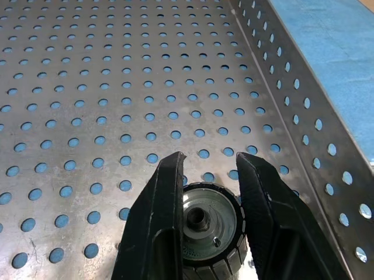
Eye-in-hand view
- farther one between the spot at x=351, y=156 and the spot at x=124, y=190: the spot at x=124, y=190
- the roller seen at x=210, y=223 z-depth: 3.4 inches
- which farther the spot at x=280, y=183 or the spot at x=70, y=14: the spot at x=70, y=14
- which nearer the spot at x=213, y=267 or the spot at x=45, y=137: the spot at x=213, y=267
- sensor-to-spot at x=64, y=172 distance: 5.6 inches
